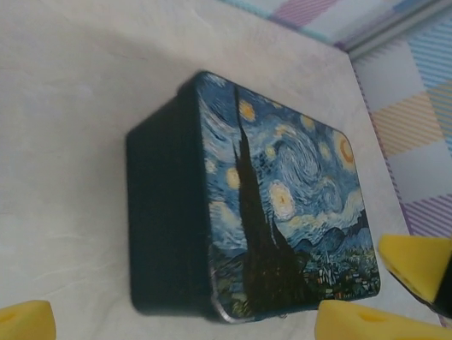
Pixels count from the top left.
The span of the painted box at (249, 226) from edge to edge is 12.7 cm.
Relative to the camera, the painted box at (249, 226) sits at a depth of 16.9 cm.
